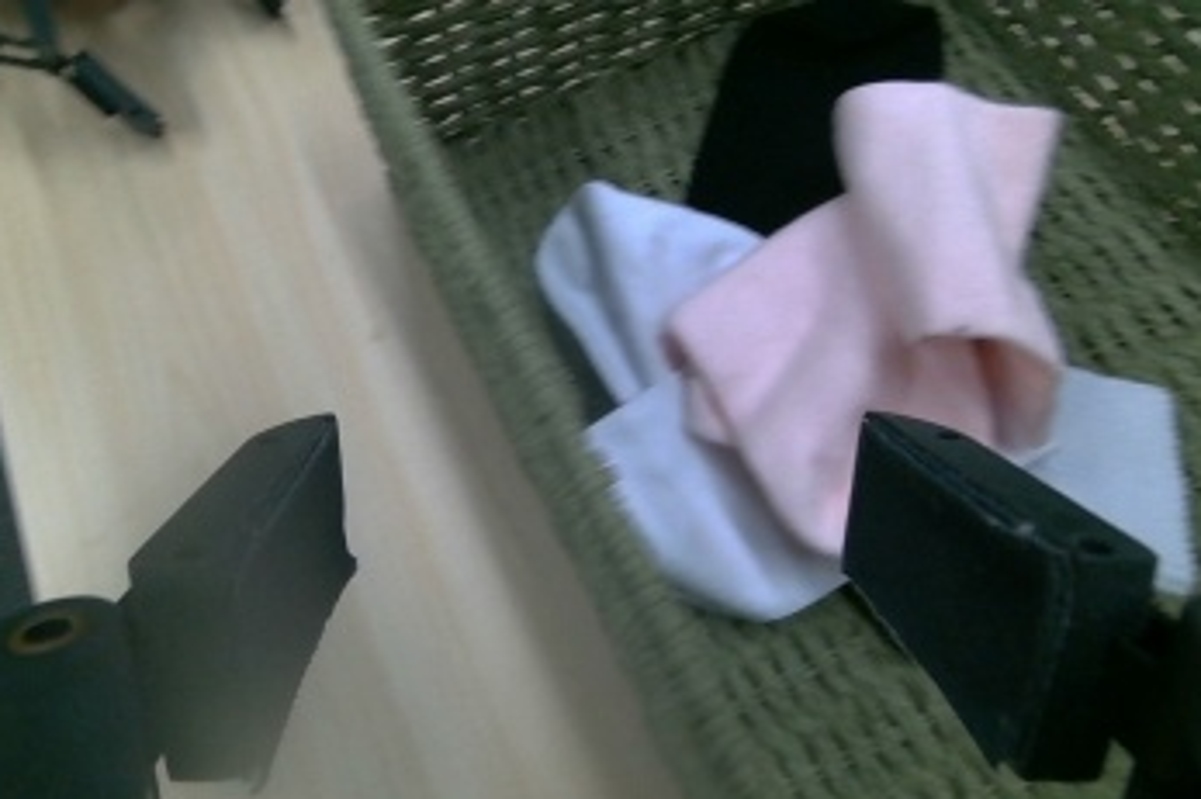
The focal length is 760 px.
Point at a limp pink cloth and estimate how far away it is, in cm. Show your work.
Location: (877, 313)
Endpoints: (769, 495), (1060, 122)
Size in pixels = √((1060 - 769)² + (495 - 122)²) = 473 px
True size ≈ 13.2 cm
Distance from the camera = focal length · true size / size in pixels = 760 · 13.2 / 473 = 21.2 cm
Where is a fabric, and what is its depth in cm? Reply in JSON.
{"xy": [822, 46], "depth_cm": 29.3}
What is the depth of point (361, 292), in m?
0.296
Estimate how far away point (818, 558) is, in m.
0.229
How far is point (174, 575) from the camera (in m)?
0.066
